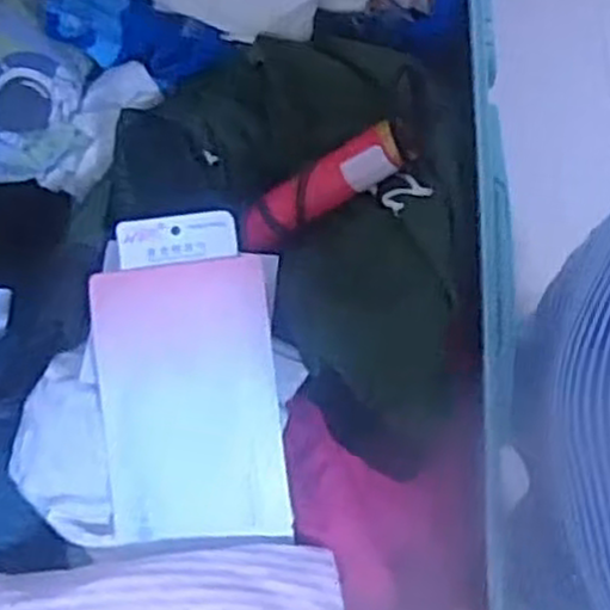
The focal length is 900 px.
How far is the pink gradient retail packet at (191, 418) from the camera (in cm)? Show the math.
Edges: (173, 264), (205, 539)
Real span ≈ 16.0 cm
Span in the image = √((205 - 173)² + (539 - 264)²) = 277 px
Depth = focal length × real span / span in the image = 900 × 16.0 / 277 = 52.0 cm
